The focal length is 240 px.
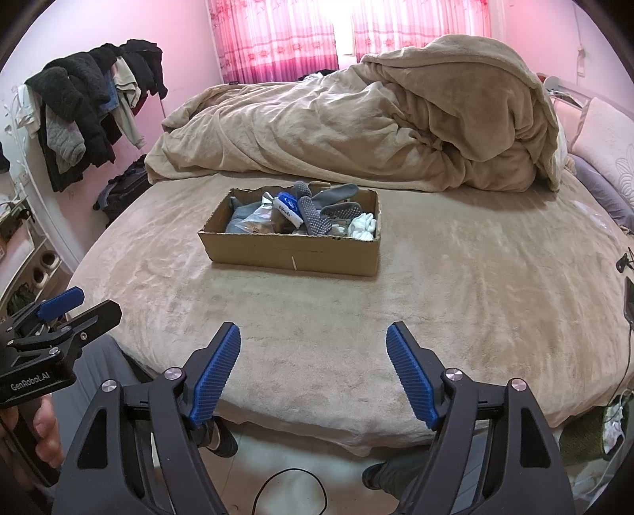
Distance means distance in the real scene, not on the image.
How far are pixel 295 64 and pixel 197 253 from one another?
2688 millimetres

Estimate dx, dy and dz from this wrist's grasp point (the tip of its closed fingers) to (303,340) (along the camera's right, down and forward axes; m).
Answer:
(-0.012, 0.059, 0.150)

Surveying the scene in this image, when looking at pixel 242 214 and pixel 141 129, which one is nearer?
pixel 242 214

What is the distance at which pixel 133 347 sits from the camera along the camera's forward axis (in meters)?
0.295

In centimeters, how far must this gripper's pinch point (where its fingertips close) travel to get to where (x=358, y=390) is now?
15.7

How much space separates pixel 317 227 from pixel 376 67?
49.6 centimetres

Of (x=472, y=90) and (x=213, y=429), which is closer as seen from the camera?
(x=472, y=90)

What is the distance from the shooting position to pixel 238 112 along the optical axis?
0.565 m

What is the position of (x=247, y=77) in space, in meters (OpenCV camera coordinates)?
(-0.769, -2.126, 2.202)

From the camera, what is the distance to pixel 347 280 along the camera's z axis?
13.00 inches

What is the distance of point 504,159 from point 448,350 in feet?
1.604

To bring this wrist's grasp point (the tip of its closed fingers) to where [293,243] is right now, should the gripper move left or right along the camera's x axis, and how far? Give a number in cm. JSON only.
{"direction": "left", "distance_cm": 2.6}

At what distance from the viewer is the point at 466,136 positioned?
387mm

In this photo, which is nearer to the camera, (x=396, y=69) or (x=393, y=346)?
(x=393, y=346)

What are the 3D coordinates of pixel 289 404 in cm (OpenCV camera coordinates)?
(-2.6, 16.0, 23.7)

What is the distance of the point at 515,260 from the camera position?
0.315 metres

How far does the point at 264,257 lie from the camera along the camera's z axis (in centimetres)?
33.7

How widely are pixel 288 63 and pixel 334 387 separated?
293.5cm

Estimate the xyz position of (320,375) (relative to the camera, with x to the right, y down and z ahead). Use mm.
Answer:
(8, 128, 251)

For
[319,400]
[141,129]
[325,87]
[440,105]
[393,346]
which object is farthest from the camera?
[141,129]

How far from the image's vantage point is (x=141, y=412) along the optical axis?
60mm

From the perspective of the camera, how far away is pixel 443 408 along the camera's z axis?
0.199 feet

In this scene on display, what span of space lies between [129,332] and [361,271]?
382 millimetres

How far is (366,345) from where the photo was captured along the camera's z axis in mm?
266

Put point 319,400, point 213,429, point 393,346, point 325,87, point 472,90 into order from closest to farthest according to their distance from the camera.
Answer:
point 393,346 → point 319,400 → point 472,90 → point 213,429 → point 325,87

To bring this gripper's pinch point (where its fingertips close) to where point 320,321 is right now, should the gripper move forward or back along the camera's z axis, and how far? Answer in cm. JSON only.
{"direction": "forward", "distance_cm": 16.4}

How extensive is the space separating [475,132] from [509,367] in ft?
1.376
